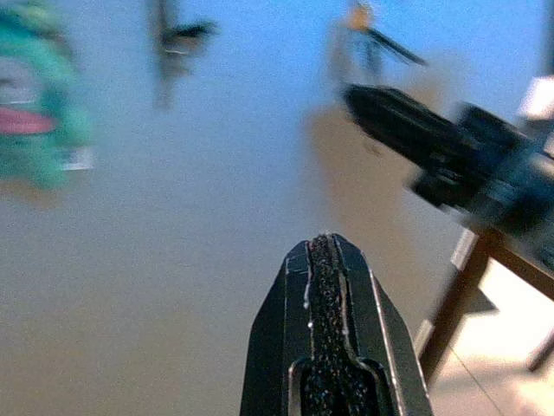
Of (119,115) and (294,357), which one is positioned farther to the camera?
(119,115)

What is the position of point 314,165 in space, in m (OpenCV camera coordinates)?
(0.027, -0.034, 0.279)

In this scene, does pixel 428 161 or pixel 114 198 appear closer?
pixel 428 161

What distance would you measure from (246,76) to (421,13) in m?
0.126

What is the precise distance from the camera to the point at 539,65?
27.7 cm

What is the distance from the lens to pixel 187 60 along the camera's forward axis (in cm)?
22.1

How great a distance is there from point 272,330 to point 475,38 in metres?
0.274

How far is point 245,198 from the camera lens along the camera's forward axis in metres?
0.281

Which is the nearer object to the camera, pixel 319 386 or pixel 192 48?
pixel 319 386

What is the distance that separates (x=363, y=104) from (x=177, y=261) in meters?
0.193

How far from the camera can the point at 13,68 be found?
186 mm

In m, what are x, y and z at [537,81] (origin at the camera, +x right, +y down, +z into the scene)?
(0.207, -0.104, 0.284)

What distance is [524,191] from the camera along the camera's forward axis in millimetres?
171

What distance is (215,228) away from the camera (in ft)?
0.949

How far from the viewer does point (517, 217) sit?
0.175m

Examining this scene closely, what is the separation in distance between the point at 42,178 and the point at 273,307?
0.220 metres

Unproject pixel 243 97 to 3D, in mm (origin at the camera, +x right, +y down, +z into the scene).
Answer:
(-26, -77, 242)

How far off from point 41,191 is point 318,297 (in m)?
0.238

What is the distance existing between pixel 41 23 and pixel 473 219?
0.256 metres

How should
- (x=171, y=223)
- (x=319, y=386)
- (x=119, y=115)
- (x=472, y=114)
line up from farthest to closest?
(x=171, y=223) > (x=119, y=115) > (x=472, y=114) > (x=319, y=386)

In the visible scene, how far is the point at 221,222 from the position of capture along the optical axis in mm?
287

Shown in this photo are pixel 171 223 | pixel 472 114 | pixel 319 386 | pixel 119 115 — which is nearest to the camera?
pixel 319 386

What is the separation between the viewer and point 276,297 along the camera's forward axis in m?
0.082
